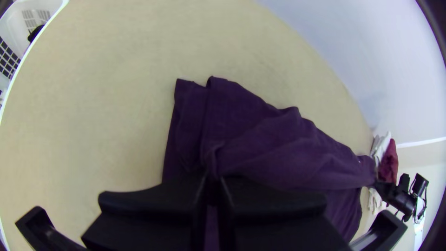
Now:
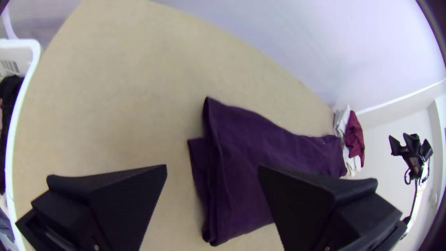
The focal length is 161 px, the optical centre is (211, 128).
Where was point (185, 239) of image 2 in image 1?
hidden
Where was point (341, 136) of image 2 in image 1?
[376, 164]
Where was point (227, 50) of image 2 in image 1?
[262, 22]
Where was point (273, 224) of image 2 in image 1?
hidden
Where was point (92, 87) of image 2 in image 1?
[100, 25]
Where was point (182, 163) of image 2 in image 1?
[163, 119]
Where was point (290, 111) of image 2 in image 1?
[327, 112]
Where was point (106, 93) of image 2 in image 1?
[110, 31]
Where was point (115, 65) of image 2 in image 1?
[129, 10]
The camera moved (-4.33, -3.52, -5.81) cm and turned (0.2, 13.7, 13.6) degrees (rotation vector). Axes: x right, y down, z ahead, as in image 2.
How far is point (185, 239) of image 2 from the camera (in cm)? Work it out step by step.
Match in image 1: hidden, so can't triangulate
Depth by eye ≈ 16.3 cm
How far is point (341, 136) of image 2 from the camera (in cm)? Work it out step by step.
Match in image 1: (376, 164)
Lens distortion: too large to triangulate
Depth by eye ≈ 54.4 cm
